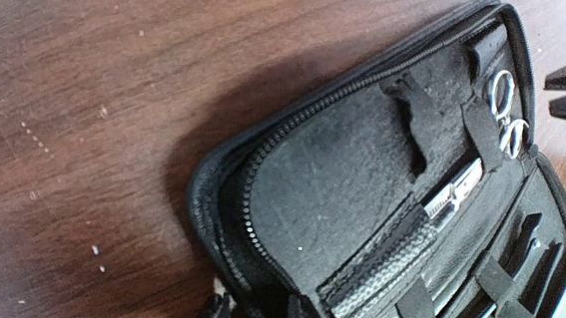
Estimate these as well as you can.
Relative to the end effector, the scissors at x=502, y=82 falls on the right.
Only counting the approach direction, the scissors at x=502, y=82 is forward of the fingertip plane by 9.3 cm.
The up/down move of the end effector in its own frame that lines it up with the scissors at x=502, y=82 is 5.1 cm up.
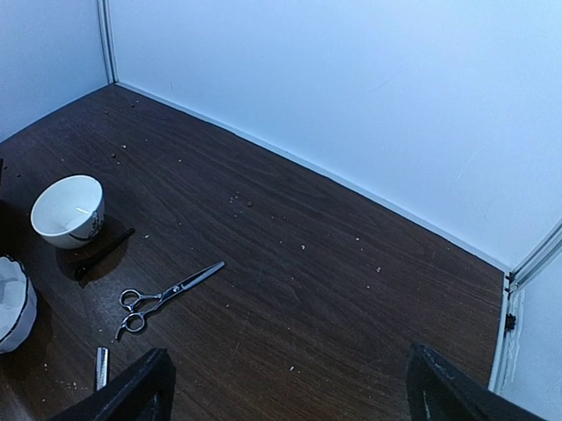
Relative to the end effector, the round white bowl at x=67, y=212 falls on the left.
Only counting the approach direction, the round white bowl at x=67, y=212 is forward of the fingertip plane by 28.0 cm.
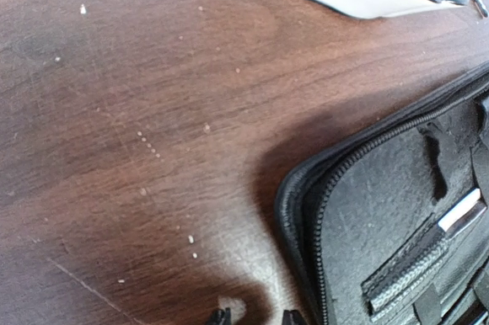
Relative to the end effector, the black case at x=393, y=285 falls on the right.
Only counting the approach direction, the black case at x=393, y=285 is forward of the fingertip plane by 1.6 cm.
